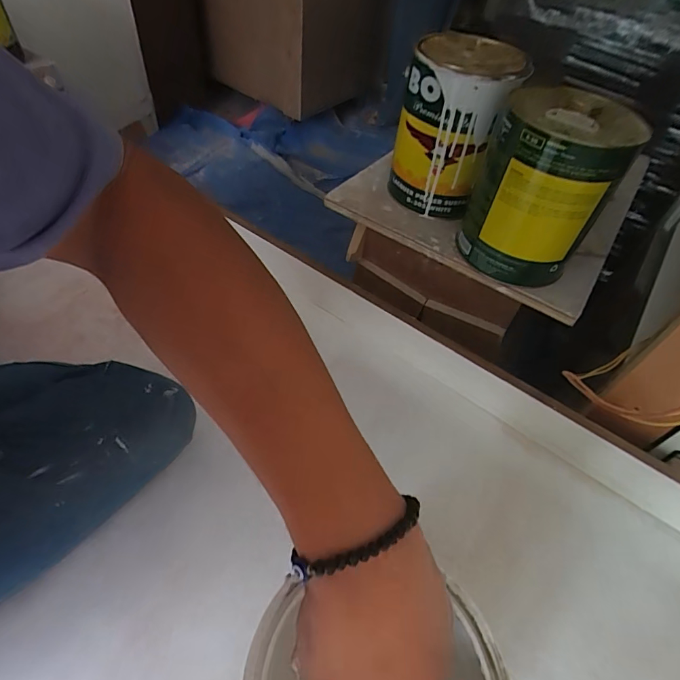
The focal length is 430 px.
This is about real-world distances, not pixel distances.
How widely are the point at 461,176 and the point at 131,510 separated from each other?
628 millimetres

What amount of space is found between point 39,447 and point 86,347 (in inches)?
11.17

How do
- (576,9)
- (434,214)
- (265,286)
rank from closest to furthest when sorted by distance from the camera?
1. (265,286)
2. (434,214)
3. (576,9)

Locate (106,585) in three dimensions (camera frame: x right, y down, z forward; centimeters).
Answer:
(-25.3, 26.6, 46.2)

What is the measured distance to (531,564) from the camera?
491 millimetres

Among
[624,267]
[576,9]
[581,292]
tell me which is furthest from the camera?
[624,267]

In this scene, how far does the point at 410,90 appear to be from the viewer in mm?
584

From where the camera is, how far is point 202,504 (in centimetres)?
51.5

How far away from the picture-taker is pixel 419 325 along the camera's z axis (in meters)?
0.63

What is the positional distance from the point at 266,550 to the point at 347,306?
35.9 cm

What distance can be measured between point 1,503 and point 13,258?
28.3 centimetres

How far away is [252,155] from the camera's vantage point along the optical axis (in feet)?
5.79

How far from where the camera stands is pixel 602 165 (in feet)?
1.50

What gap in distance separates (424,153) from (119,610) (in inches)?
26.80

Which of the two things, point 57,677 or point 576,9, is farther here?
point 576,9

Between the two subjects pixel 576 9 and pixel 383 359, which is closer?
pixel 383 359

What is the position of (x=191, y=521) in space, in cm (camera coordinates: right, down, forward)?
(-17.7, 21.6, 50.7)

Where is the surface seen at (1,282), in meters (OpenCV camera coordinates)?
(-0.579, -0.098, 0.729)

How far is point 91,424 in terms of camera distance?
431 millimetres

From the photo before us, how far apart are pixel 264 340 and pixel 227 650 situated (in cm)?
38.5

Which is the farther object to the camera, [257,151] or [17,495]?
[257,151]

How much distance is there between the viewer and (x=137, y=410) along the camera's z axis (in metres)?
0.45

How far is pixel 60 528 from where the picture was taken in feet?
1.32
